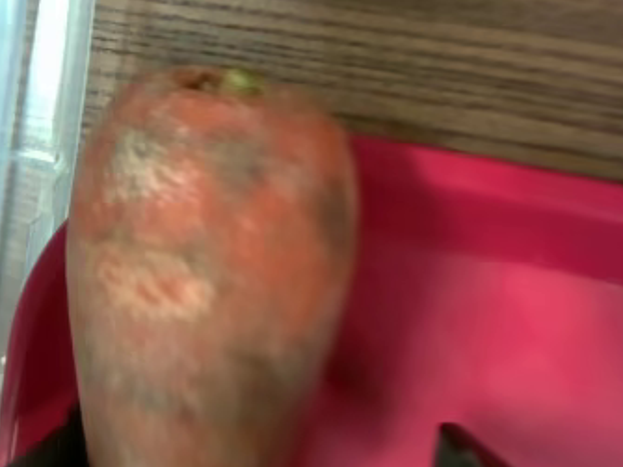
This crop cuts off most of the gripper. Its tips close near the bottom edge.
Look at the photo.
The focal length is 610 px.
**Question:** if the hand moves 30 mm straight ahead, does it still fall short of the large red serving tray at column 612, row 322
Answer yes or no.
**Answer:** no

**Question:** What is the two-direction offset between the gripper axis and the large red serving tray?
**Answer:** right by 59 mm; up by 16 mm

